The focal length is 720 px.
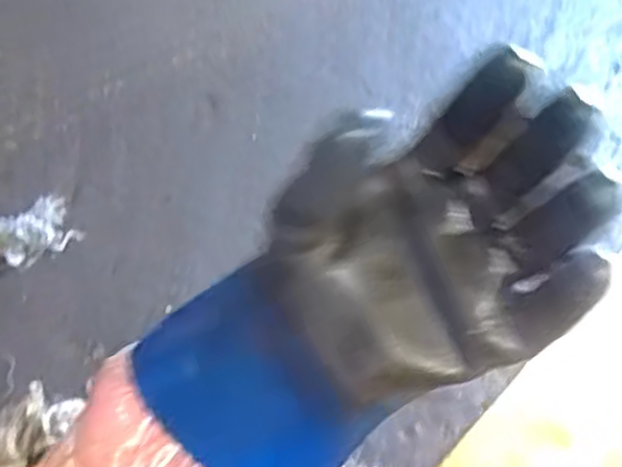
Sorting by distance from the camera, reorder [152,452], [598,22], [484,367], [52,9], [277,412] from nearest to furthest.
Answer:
[484,367] → [277,412] → [152,452] → [52,9] → [598,22]

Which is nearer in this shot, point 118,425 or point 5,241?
point 118,425

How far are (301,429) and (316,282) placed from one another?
72 mm

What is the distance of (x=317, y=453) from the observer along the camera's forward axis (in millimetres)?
333

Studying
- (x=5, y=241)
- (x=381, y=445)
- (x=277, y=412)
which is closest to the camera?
(x=277, y=412)

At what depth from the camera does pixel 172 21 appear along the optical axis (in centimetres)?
155.8

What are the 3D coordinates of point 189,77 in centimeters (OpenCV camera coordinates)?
(-24.1, -30.9, 143.0)

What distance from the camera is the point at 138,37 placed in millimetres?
1515

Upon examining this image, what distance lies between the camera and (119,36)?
4.942 feet

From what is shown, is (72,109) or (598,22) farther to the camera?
(598,22)

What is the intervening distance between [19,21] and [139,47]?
0.831 feet

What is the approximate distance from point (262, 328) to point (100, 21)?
53.58 inches

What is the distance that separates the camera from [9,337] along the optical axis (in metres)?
1.009

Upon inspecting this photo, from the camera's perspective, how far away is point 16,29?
1.482m

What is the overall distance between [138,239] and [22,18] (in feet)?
2.112

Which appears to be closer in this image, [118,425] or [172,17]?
[118,425]

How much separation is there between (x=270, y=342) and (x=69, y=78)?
124.5cm

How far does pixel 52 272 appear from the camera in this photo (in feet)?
3.635

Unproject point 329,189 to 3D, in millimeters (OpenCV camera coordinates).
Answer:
(7, -17, 285)

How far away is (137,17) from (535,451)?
46.42 inches

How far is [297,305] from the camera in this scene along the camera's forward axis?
0.307 meters

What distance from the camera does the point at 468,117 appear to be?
0.925 feet

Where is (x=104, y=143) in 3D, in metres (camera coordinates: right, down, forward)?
(-0.360, -0.158, 1.275)
